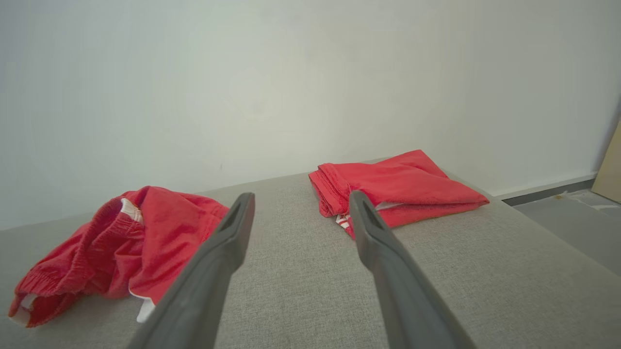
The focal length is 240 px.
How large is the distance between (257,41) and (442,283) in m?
0.586

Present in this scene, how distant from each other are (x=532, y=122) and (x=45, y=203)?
4.693 ft

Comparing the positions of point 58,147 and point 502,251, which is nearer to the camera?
point 502,251

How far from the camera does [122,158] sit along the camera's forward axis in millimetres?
587

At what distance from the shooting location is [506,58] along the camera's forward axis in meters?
0.621

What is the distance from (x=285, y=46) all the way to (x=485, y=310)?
598 millimetres

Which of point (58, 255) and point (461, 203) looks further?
point (461, 203)

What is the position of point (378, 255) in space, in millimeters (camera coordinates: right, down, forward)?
(22, 21, 78)

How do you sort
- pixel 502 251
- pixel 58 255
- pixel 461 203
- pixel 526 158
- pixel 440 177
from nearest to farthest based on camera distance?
pixel 58 255 < pixel 502 251 < pixel 461 203 < pixel 440 177 < pixel 526 158

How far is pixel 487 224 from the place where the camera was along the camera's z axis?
0.291m

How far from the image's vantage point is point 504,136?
0.715 m

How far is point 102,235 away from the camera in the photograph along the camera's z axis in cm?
22.0

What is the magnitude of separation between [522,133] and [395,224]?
740 millimetres

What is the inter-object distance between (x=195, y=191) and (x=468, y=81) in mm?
806

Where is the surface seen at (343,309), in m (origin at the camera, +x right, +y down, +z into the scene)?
(0.029, 0.105, 0.211)

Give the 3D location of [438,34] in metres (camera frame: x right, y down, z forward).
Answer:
(0.317, -0.392, 0.577)

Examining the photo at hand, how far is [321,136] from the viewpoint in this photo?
63.9 centimetres

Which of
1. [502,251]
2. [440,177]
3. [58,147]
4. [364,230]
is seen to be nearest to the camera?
[364,230]

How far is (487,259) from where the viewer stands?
243 millimetres

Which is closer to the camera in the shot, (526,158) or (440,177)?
(440,177)

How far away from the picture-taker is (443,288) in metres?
0.219

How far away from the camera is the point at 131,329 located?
0.212 metres

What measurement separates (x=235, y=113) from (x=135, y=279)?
461mm
